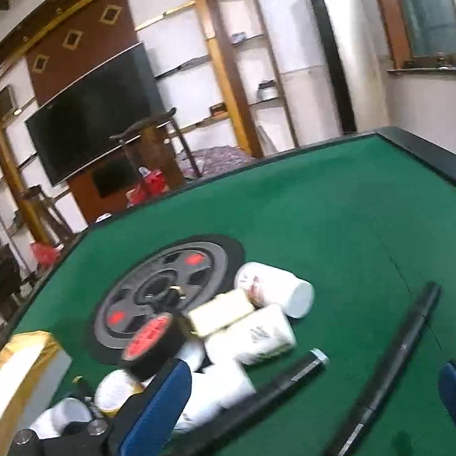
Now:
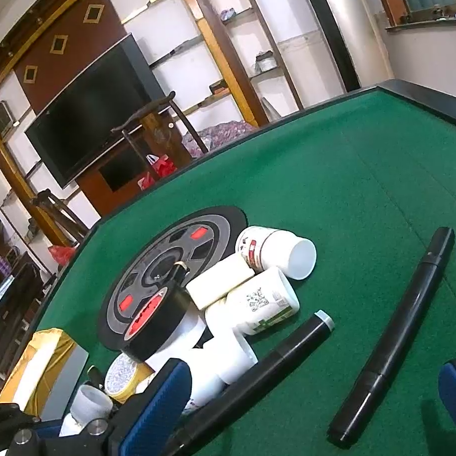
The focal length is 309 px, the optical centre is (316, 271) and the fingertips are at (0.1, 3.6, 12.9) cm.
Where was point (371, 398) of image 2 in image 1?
[362, 428]
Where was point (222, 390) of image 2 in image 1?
[220, 413]
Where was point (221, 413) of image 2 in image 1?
[218, 434]
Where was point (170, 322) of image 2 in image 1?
[172, 347]
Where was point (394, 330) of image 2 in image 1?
[384, 371]
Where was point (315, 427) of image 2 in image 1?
[306, 452]
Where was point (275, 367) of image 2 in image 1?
[273, 397]
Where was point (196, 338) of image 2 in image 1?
[196, 363]
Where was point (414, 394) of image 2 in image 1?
[400, 427]
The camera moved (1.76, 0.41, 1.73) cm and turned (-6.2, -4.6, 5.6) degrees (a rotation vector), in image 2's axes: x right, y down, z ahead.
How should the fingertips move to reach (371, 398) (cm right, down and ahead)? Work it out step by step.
In image 1: (362, 428)
Lens distortion: too large to triangulate
Estimated depth ≈ 12.6 cm
Right of the camera ≈ 2.4 cm
Down from the camera ≈ 5.6 cm
Offset = (right, down, depth) - fingertips = (2.4, 5.6, 12.6) - (0.1, 3.6, 12.9) = (2.3, 2.0, -0.3) cm
Between the fingers? maybe
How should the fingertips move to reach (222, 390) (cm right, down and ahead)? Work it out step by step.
In image 1: (220, 413)
Lens distortion: large, but it mostly cancels out here
Corrected for the turn = (220, 413) rotated by (6.2, 4.6, -5.6) degrees = (262, 379)
Disparity in x = 262 - 222 = 40 px
Pixels from centre = 262 - 316 = -54 px
Depth = (focal length · move right - pixels from centre · move ahead) / disparity = (309 · 1.76 - (-54) · 1.73) / 40 = (543.84 - (-93.42)) / 40 = 637.26 / 40 = 15.9 cm
Right of the camera ≈ -5.3 cm
Down from the camera ≈ 6.7 cm
Offset = (right, down, depth) - fingertips = (-5.3, 6.7, 15.9) - (0.1, 3.6, 12.9) = (-5.4, 3.1, 3.0) cm
Between the fingers? no
